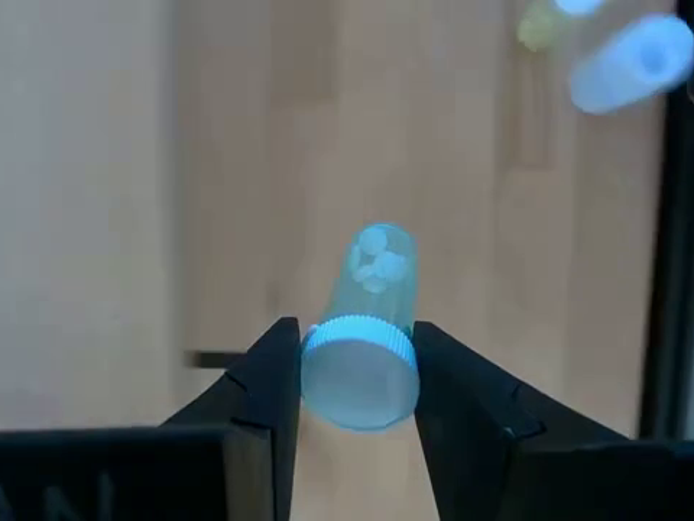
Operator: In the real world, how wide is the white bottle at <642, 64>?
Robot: 1.3 inches
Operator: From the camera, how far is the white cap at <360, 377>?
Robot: 3.7 inches
